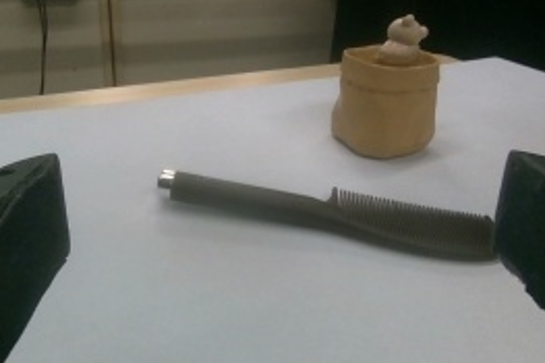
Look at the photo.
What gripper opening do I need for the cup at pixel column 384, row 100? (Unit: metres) About 0.080 metres
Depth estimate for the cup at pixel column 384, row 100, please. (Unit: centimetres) About 34.0 centimetres
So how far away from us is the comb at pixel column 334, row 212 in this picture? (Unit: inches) About 10.9 inches
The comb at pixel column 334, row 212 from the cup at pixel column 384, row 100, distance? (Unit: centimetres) About 11.0 centimetres
